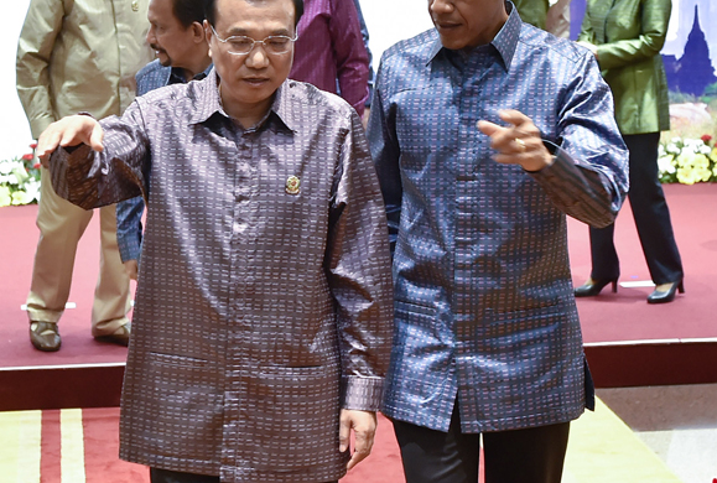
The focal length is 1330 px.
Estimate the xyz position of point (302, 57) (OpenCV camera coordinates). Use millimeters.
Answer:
(-184, -607, 4375)

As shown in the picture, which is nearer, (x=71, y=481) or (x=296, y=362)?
(x=296, y=362)

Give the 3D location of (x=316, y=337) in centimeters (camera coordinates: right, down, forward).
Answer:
(-7, 16, 222)

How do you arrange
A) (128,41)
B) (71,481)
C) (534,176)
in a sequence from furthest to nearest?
(128,41)
(71,481)
(534,176)

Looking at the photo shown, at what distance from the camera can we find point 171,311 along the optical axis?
219 cm

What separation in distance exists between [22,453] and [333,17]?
1.70 m

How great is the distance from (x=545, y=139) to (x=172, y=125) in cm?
63

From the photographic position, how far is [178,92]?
2.28 meters

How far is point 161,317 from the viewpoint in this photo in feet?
7.22

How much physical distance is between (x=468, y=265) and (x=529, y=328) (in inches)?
6.5

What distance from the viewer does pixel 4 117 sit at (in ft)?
26.2

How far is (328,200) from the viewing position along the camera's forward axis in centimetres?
220

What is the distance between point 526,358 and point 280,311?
47 cm

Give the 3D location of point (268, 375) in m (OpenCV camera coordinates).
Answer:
(-0.15, 0.22, 2.18)

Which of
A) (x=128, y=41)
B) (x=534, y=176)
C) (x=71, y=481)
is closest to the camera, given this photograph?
(x=534, y=176)

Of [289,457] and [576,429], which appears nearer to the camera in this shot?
[289,457]

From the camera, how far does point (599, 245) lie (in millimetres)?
5233

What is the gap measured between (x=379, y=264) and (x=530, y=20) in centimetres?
269

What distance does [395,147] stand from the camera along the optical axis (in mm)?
2482

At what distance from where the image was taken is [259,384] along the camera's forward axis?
7.14ft

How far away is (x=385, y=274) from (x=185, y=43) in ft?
3.64

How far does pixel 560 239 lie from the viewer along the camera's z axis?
7.85 ft
